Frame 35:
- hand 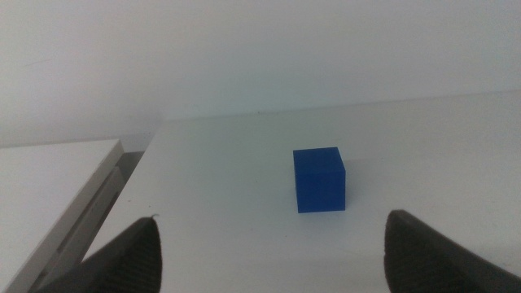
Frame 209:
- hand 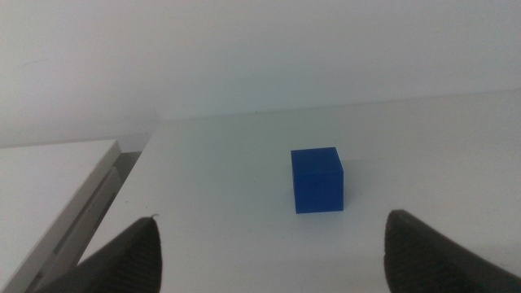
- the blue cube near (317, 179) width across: 5.0 cm
